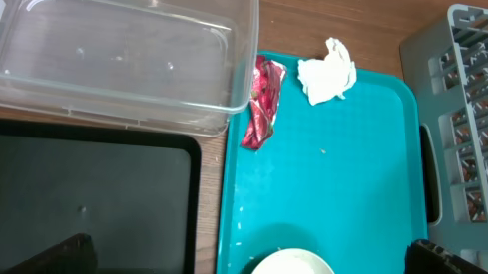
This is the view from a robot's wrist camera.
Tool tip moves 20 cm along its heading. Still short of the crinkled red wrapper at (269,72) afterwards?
Yep
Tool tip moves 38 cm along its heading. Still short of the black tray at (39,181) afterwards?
Nope
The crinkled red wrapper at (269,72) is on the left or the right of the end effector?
right
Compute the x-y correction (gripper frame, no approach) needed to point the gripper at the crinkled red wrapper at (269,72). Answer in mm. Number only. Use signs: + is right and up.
25, -48
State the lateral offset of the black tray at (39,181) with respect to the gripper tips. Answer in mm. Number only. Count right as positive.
-251
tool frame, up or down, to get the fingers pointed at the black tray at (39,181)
down
